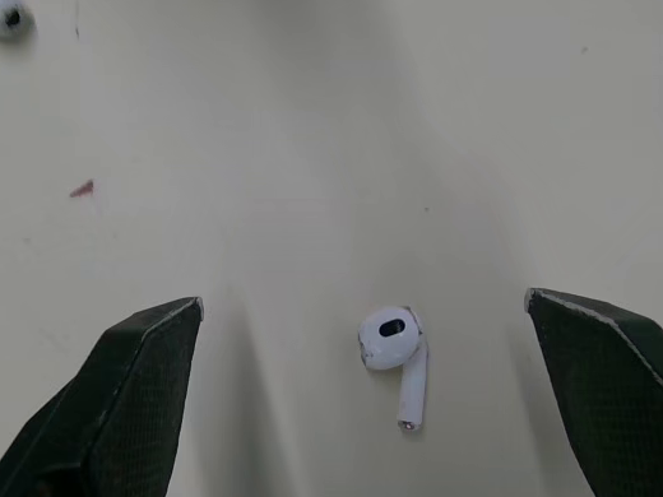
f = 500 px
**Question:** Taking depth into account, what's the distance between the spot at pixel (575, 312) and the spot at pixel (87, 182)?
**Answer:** 12.3 centimeters.

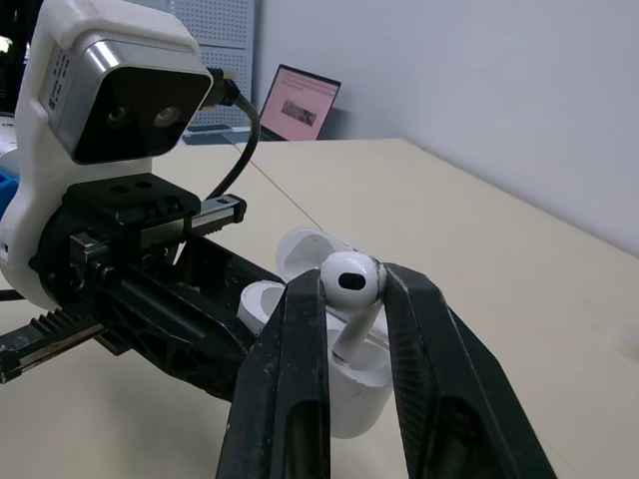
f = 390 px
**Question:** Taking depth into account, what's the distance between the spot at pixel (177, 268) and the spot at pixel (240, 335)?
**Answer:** 6.0 centimeters.

